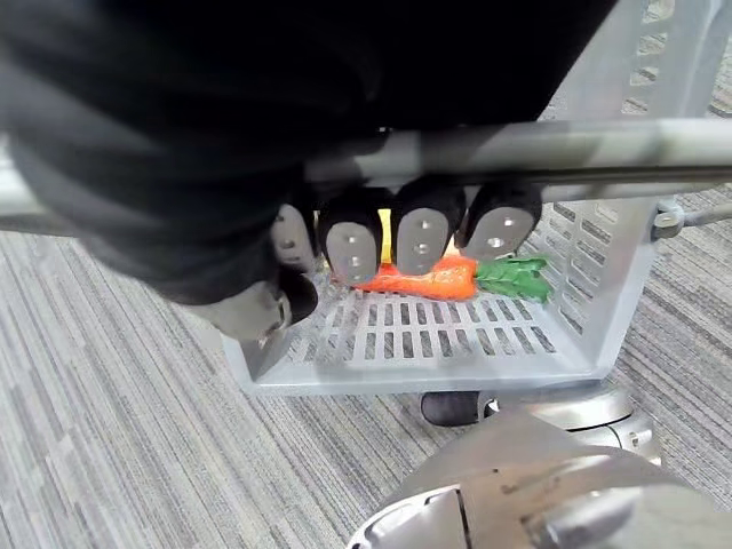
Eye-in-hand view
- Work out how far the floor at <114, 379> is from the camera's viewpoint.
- 74.9 centimetres
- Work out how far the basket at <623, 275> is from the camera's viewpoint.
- 22.7 centimetres
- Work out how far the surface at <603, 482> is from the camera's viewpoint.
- 14.1 centimetres
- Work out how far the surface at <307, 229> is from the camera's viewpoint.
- 8.7 centimetres
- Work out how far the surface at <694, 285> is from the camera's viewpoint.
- 54.7 centimetres
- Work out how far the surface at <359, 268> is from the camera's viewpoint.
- 9.7 centimetres
